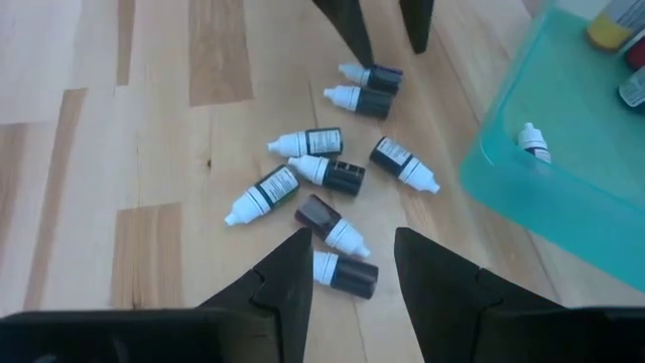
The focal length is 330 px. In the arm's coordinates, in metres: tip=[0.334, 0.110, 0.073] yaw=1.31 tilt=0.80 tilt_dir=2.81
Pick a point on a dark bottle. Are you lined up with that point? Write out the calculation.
Dark bottle: at (345, 272)
Spot straight below the gripper: (333, 275)
Error right in the image: about 0.006 m
Error up in the image: about 0.001 m
Image right, in the arm's axes = (cos(yaw), sin(yaw)) = (cos(1.31), sin(1.31)) = (0.258, 0.966)
Image up, in the arm's axes = (-sin(yaw), cos(yaw)) = (-0.966, 0.258)
Move = error right * image right + error up * image up = 0.006 * (0.258, 0.966) + 0.001 * (-0.966, 0.258) = (0.001, 0.006) m
Target = tip + move = (0.334, 0.110) + (0.001, 0.006) = (0.335, 0.116) m
Distance to move = sqrt(0.001^2 + 0.006^2) = 0.006 m
Lined up (within 0.02 m)? 0.006 < 0.02, so yes
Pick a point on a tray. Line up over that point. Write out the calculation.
Tray: at (574, 121)
Spot straight below the gripper: (333, 275)
Error right in the image: about 0.192 m
Error up in the image: about 0.119 m
Image right, in the arm's axes = (cos(yaw), sin(yaw)) = (cos(1.31), sin(1.31)) = (0.258, 0.966)
Image up, in the arm's axes = (-sin(yaw), cos(yaw)) = (-0.966, 0.258)
Move = error right * image right + error up * image up = 0.192 * (0.258, 0.966) + 0.119 * (-0.966, 0.258) = (-0.065, 0.216) m
Target = tip + move = (0.334, 0.110) + (-0.065, 0.216) = (0.269, 0.326) m
Distance to move = sqrt((-0.065)^2 + 0.216^2) = 0.226 m
Lined up before moving (within 0.02 m)? 0.226 >= 0.02, so no
